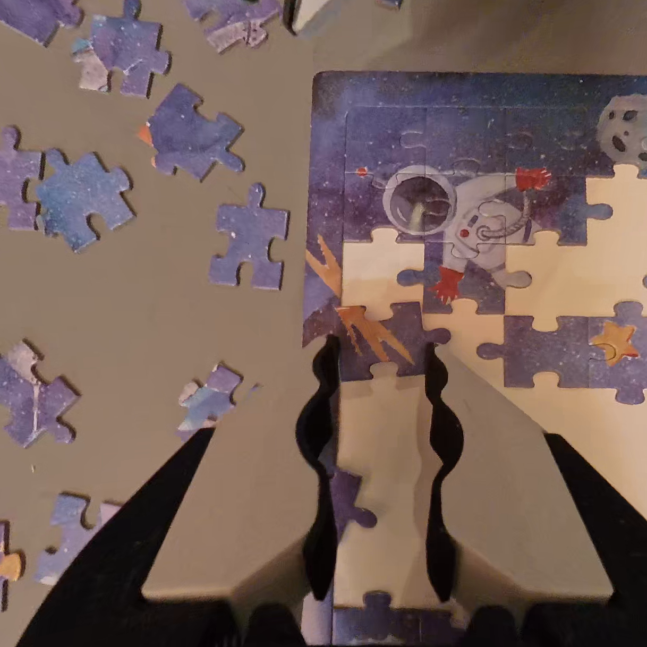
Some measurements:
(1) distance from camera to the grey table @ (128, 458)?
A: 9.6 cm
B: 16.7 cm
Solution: B
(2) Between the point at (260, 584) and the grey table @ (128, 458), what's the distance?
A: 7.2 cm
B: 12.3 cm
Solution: B
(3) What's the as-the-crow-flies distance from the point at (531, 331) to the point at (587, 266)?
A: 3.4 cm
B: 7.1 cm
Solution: A
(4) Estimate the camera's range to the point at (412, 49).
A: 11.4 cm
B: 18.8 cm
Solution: B
